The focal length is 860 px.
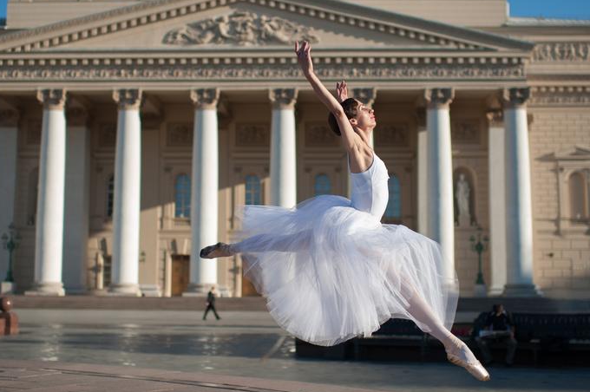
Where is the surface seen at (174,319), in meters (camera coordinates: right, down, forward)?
(-5.19, 5.34, 37.35)

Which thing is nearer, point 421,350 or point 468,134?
point 421,350

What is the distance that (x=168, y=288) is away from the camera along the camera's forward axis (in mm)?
50062

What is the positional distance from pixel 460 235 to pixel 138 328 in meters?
23.2

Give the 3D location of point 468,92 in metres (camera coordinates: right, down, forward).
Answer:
(9.17, -5.49, 45.31)

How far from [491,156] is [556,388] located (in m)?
34.8

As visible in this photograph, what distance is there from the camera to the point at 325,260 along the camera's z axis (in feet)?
27.9

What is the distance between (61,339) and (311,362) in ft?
29.5

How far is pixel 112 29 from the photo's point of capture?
4555 cm

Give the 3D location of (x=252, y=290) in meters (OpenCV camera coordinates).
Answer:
(-2.48, 5.60, 50.87)

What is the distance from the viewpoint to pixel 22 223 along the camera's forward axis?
50517mm

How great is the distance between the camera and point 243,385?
12.7 meters

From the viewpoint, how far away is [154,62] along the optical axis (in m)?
45.4

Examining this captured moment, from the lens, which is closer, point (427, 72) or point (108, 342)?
point (108, 342)

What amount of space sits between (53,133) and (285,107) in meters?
12.2

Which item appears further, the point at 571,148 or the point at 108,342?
the point at 571,148

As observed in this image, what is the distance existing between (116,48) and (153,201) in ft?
32.3

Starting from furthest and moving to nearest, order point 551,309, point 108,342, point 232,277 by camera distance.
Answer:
point 232,277 → point 551,309 → point 108,342

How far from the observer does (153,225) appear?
5049 cm

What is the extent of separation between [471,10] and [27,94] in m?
27.6

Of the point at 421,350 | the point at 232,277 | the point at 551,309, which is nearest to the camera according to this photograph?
the point at 421,350

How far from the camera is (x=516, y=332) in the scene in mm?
18765

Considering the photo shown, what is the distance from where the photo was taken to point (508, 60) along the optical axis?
44496 millimetres
